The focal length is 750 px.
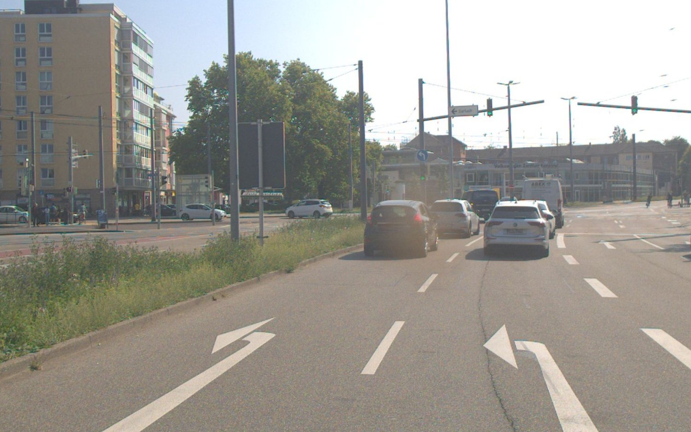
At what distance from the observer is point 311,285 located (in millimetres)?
13300

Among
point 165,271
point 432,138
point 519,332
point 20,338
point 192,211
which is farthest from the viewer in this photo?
point 192,211

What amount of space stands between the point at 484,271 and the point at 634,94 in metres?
24.3

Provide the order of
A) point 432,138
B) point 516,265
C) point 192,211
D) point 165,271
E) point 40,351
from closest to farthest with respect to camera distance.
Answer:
point 40,351
point 165,271
point 516,265
point 432,138
point 192,211

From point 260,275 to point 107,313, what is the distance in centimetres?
543

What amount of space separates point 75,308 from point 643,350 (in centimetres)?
624

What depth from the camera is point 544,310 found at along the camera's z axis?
1042cm

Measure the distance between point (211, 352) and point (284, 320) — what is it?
1.79 metres

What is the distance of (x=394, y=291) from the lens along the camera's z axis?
12.3 metres

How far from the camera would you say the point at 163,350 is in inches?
300

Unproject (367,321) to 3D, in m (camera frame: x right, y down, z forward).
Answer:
(0.27, 1.28, 9.54)

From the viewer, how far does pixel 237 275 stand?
1278 centimetres

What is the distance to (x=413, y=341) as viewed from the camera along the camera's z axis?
8.14 metres

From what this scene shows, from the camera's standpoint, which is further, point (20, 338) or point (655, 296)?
point (655, 296)

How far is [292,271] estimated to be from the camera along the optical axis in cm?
1565

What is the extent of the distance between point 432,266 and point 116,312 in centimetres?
921

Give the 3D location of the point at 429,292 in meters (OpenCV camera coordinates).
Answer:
(1.37, 1.20, 12.26)

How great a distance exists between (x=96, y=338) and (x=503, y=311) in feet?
17.7

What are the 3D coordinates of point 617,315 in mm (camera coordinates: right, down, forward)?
(3610, 1262, 9984)

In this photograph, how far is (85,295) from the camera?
9.68m

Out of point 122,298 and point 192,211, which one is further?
point 192,211

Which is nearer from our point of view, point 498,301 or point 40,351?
point 40,351

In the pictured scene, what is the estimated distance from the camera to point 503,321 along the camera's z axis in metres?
9.46
